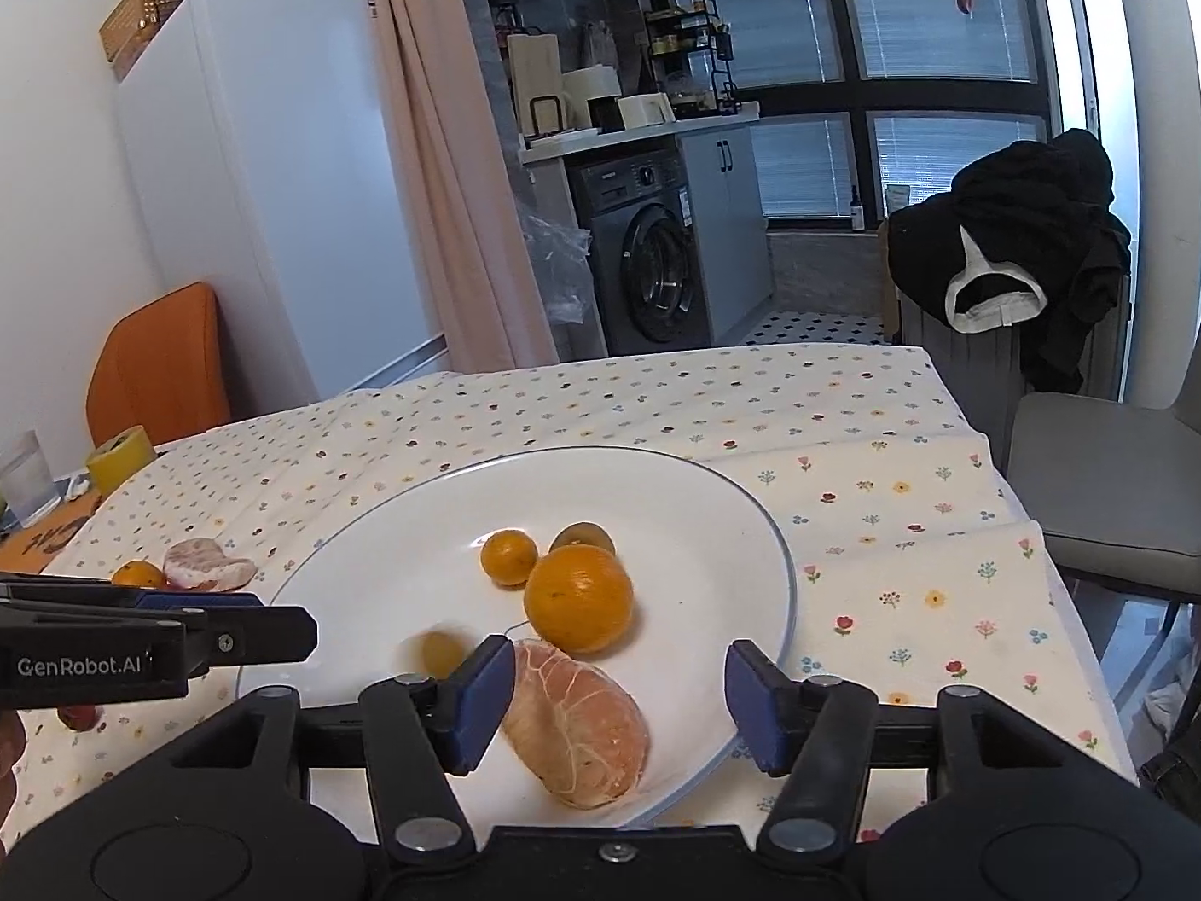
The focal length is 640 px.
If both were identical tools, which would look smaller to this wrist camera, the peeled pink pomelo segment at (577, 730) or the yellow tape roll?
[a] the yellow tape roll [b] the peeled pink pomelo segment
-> a
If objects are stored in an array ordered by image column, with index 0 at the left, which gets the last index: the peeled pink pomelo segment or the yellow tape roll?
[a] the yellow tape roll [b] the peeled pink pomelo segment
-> b
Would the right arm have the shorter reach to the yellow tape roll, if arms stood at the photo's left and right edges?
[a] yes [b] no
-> b
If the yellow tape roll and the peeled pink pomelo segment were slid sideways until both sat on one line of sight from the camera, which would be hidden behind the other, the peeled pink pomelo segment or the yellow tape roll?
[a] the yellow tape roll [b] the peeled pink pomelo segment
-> a
